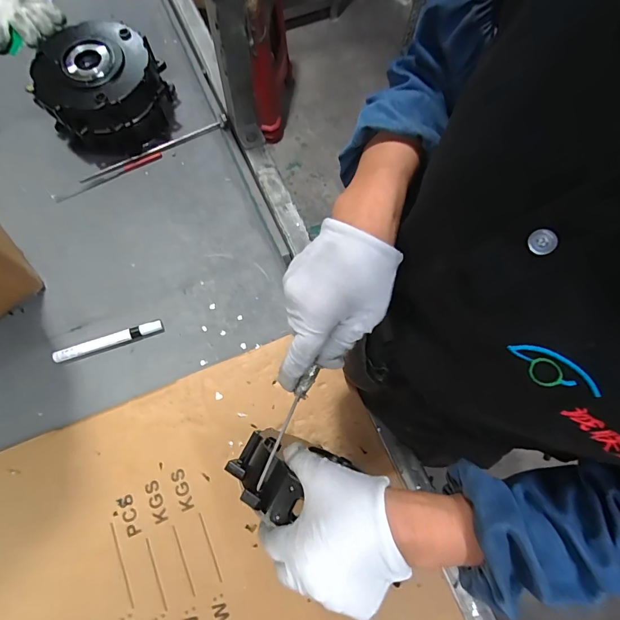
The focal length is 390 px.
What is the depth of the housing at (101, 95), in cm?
61.1
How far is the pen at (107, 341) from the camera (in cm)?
53.6
